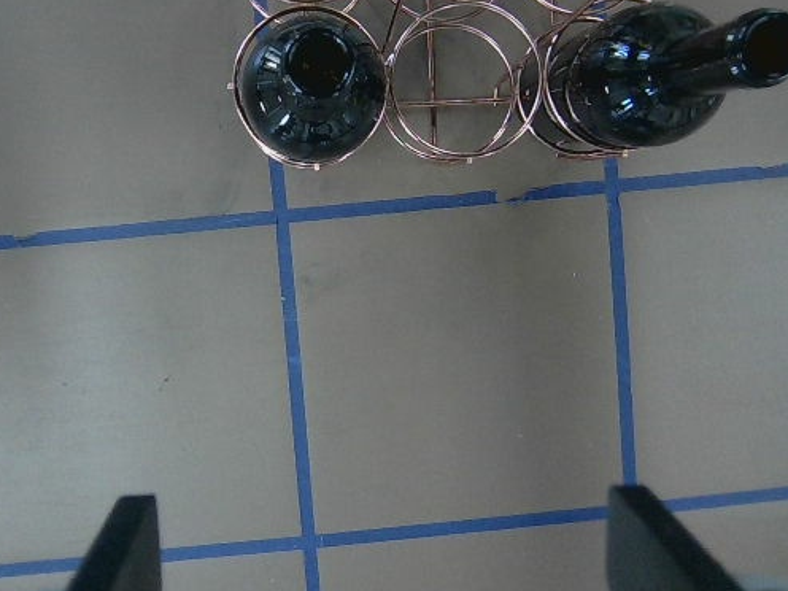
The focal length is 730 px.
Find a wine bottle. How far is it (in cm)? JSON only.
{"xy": [642, 80], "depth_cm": 34.7}
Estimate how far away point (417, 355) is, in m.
0.532
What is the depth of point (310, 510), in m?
0.537
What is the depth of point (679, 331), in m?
0.534
